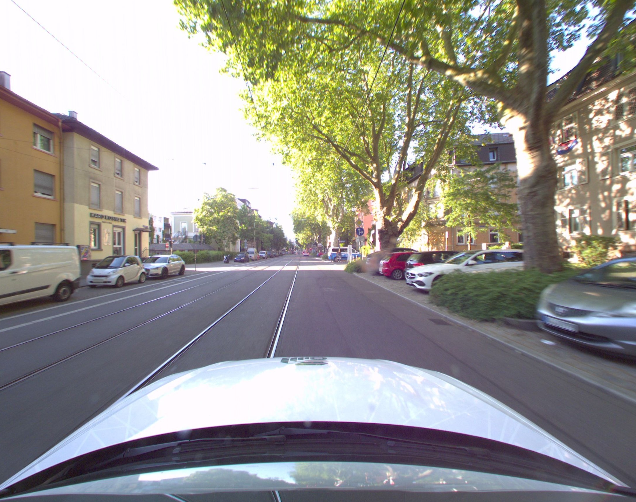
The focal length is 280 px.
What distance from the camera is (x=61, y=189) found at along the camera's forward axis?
17424mm

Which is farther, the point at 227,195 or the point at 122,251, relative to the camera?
the point at 227,195

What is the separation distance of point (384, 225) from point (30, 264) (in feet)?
59.4

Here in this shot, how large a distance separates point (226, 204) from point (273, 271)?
3403 cm

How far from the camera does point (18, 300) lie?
7.91 meters

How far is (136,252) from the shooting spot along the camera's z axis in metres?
25.1

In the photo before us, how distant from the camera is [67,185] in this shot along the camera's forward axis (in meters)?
17.5

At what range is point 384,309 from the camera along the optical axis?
303 inches

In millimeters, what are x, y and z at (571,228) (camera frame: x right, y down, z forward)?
(16389, -1434, 19509)

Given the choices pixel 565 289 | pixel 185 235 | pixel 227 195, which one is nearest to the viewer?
pixel 565 289

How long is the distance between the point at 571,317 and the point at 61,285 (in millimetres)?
13857

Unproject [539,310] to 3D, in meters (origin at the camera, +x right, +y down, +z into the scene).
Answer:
(3.57, 0.95, 4.84)

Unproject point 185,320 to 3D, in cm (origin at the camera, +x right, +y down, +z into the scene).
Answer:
(-306, 156, 631)

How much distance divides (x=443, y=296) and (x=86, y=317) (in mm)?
9379

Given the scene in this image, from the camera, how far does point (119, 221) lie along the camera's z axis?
22.3 metres

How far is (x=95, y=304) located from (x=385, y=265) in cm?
1230

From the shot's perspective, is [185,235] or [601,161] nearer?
[601,161]

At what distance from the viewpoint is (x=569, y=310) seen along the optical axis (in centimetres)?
440

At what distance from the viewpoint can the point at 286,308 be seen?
24.9ft

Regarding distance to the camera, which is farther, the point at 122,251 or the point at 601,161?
the point at 122,251

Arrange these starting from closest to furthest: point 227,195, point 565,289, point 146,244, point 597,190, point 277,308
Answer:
point 565,289
point 277,308
point 597,190
point 146,244
point 227,195

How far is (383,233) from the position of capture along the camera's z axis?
20.1m

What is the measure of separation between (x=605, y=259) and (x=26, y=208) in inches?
943
